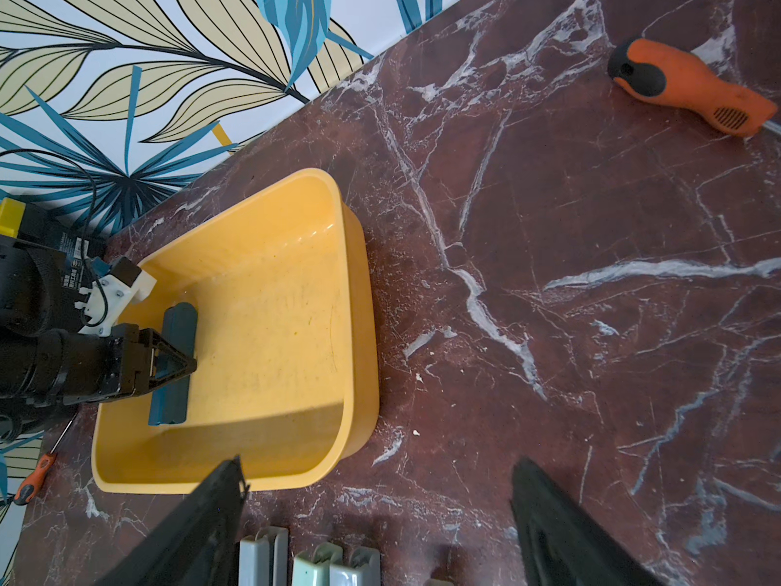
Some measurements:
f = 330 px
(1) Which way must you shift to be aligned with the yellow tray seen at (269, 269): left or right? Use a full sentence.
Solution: In the photo, the yellow tray is found to the left of the gripper.
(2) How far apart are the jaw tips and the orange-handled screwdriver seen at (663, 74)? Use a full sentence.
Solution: The gap from the gripper tips to the orange-handled screwdriver seen at (663, 74) is around 294 millimeters.
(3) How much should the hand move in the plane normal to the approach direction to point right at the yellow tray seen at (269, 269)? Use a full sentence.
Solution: To line the gripper up with the yellow tray seen at (269, 269) in its own frame, it should move 130 millimeters left and 73 millimeters down.
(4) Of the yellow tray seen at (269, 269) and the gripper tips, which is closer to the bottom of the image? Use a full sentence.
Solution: The gripper tips are closer to the bottom edge than the yellow tray seen at (269, 269).
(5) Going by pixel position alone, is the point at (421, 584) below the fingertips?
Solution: Yes.
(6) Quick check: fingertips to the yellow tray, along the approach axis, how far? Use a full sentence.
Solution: The gripper's remaining advance to be level with the yellow tray is 305 millimeters.
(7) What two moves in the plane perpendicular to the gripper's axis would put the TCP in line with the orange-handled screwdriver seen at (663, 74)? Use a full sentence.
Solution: Aligning the claw with the orange-handled screwdriver seen at (663, 74) in the end effector's frame takes 191 millimeters right and 109 millimeters up.
